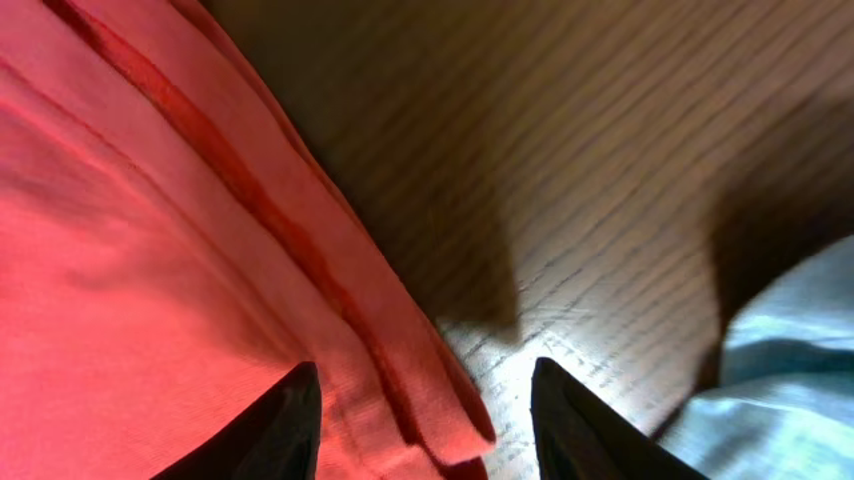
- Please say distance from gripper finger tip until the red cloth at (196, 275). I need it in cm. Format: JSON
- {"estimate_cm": 6.0}
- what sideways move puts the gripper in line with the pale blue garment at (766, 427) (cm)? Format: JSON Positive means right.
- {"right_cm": 8.3}
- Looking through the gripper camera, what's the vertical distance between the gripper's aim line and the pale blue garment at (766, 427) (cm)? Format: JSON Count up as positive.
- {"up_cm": -1.3}
